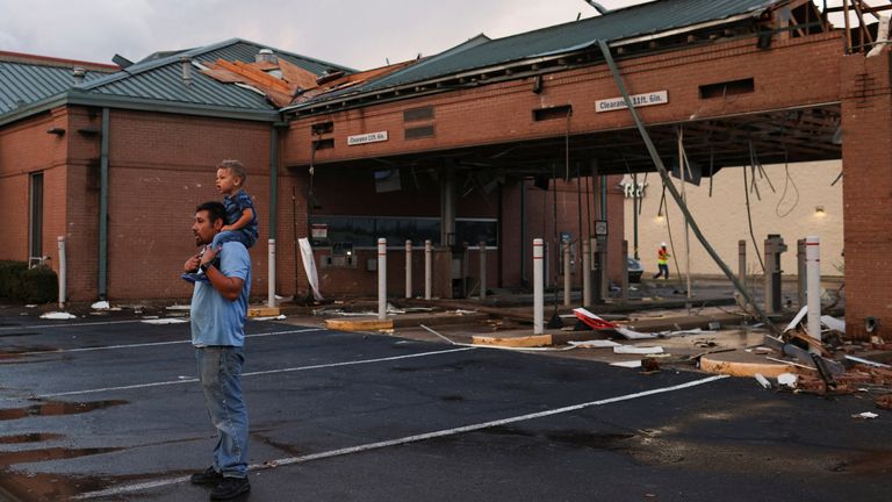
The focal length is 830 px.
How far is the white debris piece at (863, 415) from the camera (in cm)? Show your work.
Edge pixels: (852, 415), (878, 415)
True span ≈ 23.7 cm
Span in pixels = 878 - 852 = 26 px
Depth = focal length × true span / span in pixels = 830 × 23.7 / 26 = 756.6 cm
